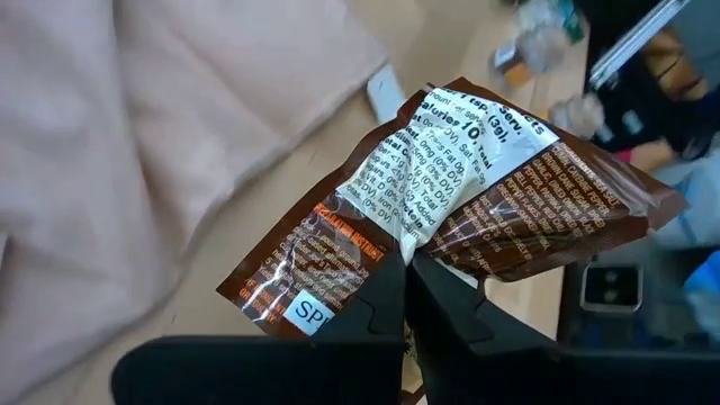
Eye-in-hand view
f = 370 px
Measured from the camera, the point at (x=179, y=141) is 16.0 cm away.
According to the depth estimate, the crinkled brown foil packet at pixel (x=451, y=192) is 10.5 cm from the camera.
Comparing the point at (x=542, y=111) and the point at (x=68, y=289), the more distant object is the point at (x=542, y=111).
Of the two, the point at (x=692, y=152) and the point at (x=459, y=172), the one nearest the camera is the point at (x=459, y=172).
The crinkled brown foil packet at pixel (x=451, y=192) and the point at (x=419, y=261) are 2.3 cm apart.
